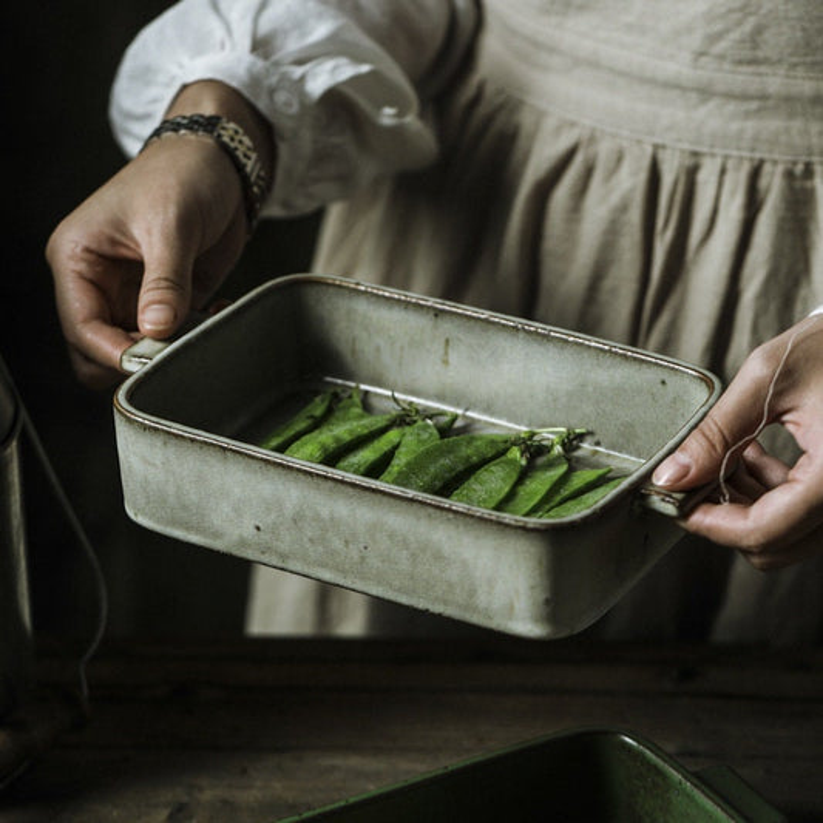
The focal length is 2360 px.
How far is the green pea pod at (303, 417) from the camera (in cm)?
114.2
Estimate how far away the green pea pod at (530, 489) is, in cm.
108.9
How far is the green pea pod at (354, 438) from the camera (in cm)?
111.8
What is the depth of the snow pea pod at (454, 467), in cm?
109.8
